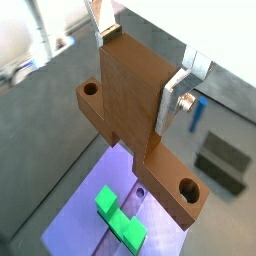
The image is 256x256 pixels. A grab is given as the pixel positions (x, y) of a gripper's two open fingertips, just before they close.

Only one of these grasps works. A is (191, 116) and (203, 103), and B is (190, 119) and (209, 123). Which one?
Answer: A

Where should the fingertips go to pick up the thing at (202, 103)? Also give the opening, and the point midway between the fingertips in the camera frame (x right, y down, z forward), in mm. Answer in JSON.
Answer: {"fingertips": [[191, 107], [206, 114]], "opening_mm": 42, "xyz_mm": [215, -40, 451]}

